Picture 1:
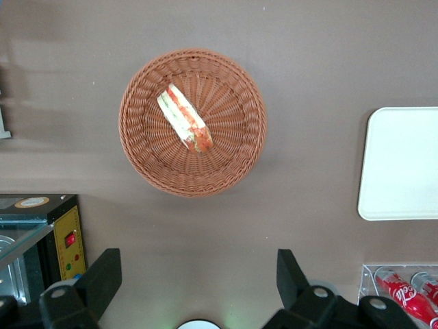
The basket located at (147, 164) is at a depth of 56 centimeters.
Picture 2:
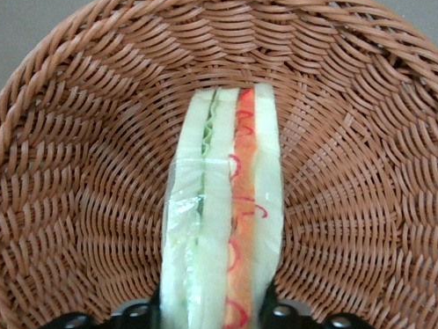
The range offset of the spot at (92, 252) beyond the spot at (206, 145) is 7 centimeters.
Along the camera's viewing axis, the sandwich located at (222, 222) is 14 centimeters out.
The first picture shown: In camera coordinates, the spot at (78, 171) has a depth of 60 centimeters.
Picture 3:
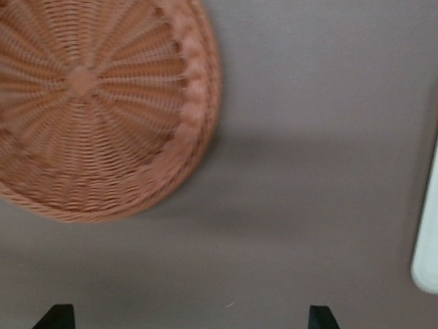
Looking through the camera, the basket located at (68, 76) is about 43 centimeters away.
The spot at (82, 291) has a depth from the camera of 51 centimeters.
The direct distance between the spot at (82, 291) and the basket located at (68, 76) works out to 27 centimeters.
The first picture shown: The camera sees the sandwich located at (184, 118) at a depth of 47 centimeters.
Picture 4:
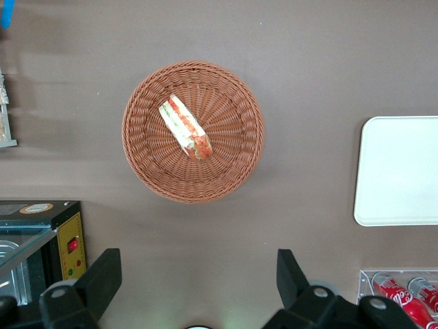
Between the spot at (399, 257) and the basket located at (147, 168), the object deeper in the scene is the spot at (399, 257).
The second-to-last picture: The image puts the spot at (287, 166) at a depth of 45 centimeters.
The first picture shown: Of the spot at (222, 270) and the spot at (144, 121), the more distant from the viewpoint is the spot at (222, 270).
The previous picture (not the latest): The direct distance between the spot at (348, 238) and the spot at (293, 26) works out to 25 centimeters.
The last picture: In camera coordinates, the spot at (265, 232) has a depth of 66 centimeters.
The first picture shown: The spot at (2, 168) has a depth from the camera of 60 centimeters.
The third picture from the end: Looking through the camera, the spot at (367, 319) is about 22 centimeters away.
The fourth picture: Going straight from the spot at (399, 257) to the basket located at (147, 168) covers 67 centimeters.
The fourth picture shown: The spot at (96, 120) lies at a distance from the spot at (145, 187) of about 19 centimeters.
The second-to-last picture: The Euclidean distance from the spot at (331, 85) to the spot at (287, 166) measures 10 centimeters.
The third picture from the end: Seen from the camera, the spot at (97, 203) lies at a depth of 23 centimeters.
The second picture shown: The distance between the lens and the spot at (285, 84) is 21 centimeters.
